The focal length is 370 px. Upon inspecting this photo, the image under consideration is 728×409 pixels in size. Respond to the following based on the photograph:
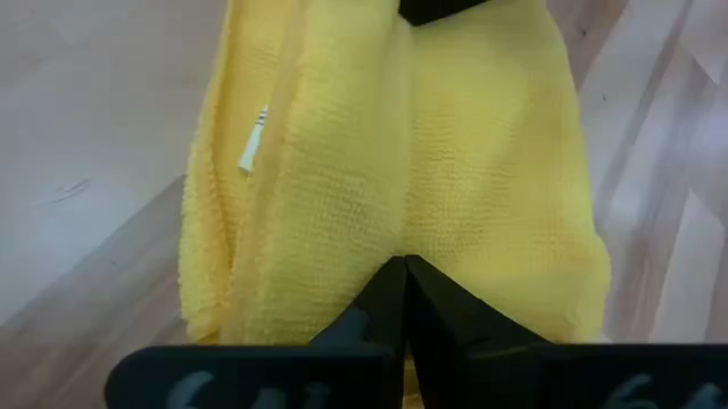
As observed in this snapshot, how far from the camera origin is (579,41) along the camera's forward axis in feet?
0.623

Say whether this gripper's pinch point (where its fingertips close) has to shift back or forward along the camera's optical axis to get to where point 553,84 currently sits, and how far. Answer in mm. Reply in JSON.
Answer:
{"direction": "forward", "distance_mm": 29}

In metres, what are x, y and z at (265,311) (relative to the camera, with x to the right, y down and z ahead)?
(-0.025, 0.025, 0.089)

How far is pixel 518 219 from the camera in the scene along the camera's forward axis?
0.121 metres

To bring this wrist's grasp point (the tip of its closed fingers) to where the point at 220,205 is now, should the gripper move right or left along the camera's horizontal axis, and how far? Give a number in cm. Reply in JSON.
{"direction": "left", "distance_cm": 5.0}

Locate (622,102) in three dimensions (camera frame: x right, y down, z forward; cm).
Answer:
(13.5, -5.6, 19.3)

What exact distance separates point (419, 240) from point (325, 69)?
0.056m

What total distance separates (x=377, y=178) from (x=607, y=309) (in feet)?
0.389

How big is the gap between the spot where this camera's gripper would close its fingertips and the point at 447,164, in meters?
0.040

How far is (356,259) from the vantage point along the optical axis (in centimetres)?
10.0

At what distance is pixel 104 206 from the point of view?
0.091 metres

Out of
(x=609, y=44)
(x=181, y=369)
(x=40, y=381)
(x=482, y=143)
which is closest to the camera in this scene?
(x=181, y=369)

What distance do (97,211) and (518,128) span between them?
0.430 feet

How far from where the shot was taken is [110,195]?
9.2 cm

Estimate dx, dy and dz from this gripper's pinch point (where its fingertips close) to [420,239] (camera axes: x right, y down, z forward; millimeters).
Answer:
(6, -10, 4)

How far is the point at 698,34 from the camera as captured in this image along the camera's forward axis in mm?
247

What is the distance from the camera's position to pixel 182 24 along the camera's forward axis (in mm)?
109

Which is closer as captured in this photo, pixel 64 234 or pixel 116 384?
pixel 116 384

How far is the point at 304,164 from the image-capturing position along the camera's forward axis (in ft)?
0.307

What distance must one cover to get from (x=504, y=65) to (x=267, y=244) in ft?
0.357

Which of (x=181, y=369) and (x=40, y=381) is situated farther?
(x=40, y=381)

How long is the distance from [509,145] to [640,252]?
97 millimetres

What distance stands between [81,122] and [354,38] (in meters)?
0.075

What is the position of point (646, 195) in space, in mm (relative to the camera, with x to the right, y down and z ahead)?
(139, -6, 181)

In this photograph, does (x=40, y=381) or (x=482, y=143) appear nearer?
(x=40, y=381)

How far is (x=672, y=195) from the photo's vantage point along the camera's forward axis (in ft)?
0.624

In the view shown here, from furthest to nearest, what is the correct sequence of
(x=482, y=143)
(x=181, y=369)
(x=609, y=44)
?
(x=609, y=44) > (x=482, y=143) > (x=181, y=369)
